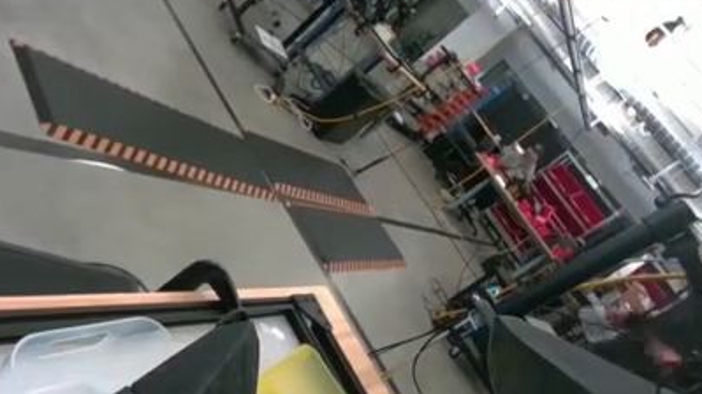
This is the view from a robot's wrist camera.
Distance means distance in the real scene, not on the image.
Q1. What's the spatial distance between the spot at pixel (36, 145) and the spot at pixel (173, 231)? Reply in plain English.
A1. The vector from the spot at pixel (36, 145) to the spot at pixel (173, 231) has a length of 0.57 m.

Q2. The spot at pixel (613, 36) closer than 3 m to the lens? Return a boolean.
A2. false

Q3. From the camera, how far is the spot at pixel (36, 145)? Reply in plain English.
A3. Seen from the camera, the spot at pixel (36, 145) lies at a depth of 1.87 m.

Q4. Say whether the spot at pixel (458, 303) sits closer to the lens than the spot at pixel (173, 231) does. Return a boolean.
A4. false

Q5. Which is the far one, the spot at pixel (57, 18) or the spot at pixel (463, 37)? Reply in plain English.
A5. Seen from the camera, of the spot at pixel (57, 18) and the spot at pixel (463, 37) the further one is the spot at pixel (463, 37).

